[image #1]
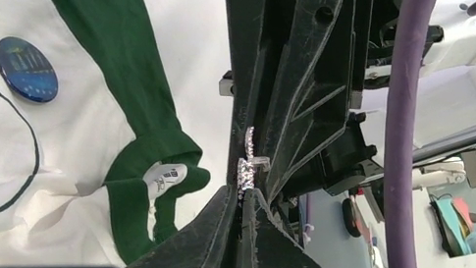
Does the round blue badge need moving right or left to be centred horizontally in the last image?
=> Right.
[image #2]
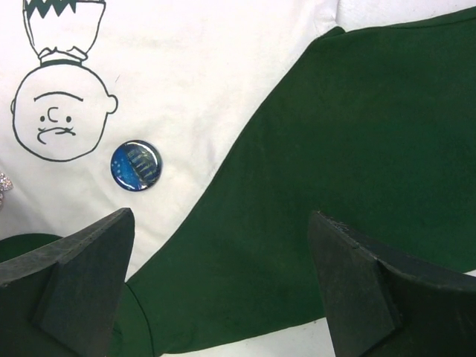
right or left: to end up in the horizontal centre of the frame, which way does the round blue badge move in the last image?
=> Right.
